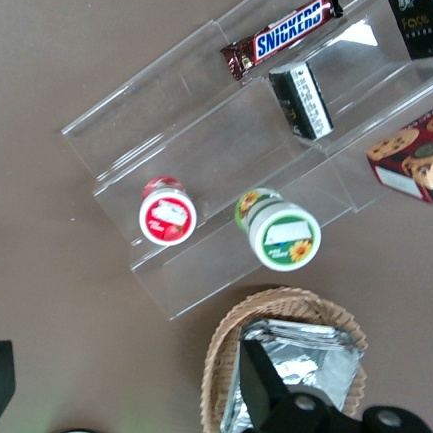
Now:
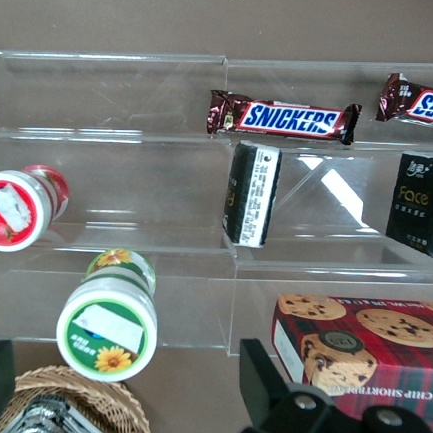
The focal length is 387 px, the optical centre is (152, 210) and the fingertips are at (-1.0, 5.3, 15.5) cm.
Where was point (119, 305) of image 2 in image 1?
[283, 218]
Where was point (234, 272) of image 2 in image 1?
[327, 157]
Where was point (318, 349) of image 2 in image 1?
[416, 163]
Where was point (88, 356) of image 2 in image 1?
[285, 257]
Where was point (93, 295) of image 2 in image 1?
[265, 223]
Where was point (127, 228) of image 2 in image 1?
[235, 179]
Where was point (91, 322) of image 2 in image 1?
[275, 237]
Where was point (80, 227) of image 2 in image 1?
[202, 201]
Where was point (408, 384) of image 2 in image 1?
out of view
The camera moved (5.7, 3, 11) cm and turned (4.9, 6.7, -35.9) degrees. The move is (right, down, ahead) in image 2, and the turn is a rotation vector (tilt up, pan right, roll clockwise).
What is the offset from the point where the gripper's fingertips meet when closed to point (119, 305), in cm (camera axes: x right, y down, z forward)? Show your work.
Match in image 1: (283, 218)
Lens distortion: small
With the camera's turn undone = (283, 218) rotated by (-4.9, -6.7, 35.9) degrees = (200, 309)
Disparity in x = 200 - 119 = 81 px
Pixels from centre = 200 - 152 = 48 px
Depth = (focal length × move right - pixels from centre × move ahead) / disparity = (387 × 5.7 - 48 × 11) / 81 = (2205.9 - 528) / 81 = 1677.9 / 81 = 20.7 cm
Right of the camera = (x - centre x) × depth / focal length = (119 - 152) × 20.7 / 387 = -1.8 cm
Down from the camera = (y - centre y) × depth / focal length = (305 - 210) × 20.7 / 387 = 5.1 cm
Offset = (right, down, depth) - fingertips = (-1.8, 5.1, 20.7) - (-1.0, 5.3, 15.5) = (-0.8, -0.2, 5.2) cm
Would closing now pinch that exact spot? no
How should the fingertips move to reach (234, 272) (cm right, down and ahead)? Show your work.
Match in image 1: (327, 157)
Lens distortion: small, but the shift is too small to rely on once the turn is undone
Estimated depth ≈ 28.9 cm
Right of the camera = (x - centre x) × depth / focal length = (234 - 152) × 28.9 / 387 = 6.1 cm
Down from the camera = (y - centre y) × depth / focal length = (272 - 210) × 28.9 / 387 = 4.6 cm
Offset = (right, down, depth) - fingertips = (6.1, 4.6, 28.9) - (-1.0, 5.3, 15.5) = (7.1, -0.7, 13.4) cm
Would closing now pinch that exact spot? no
